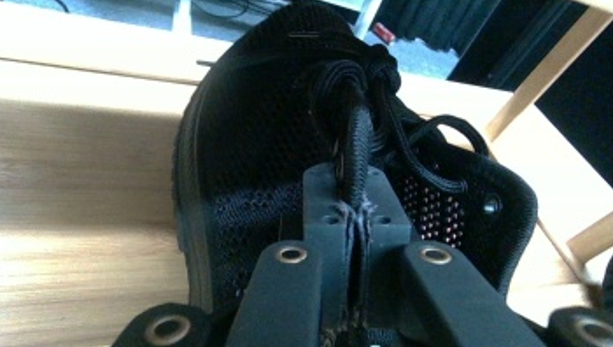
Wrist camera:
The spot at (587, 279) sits 12 inches from the camera.
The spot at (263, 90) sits 5 inches from the camera.
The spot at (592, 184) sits 17 inches from the camera.
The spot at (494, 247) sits 4 inches from the camera.
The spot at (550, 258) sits 12 inches from the camera.
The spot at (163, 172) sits 9 inches from the camera.
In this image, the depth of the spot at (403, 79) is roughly 17 inches.
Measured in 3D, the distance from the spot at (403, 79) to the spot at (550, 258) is 9 inches.
